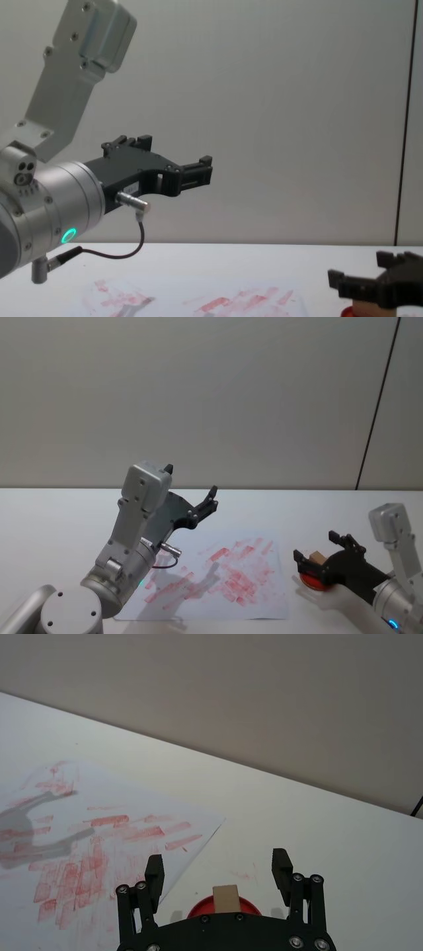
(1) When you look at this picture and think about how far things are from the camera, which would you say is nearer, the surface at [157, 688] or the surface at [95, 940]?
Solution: The surface at [95, 940].
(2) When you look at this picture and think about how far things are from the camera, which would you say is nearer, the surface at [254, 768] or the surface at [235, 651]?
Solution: The surface at [235, 651].
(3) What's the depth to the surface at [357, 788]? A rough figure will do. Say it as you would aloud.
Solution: Three hundred fifty-eight millimetres.
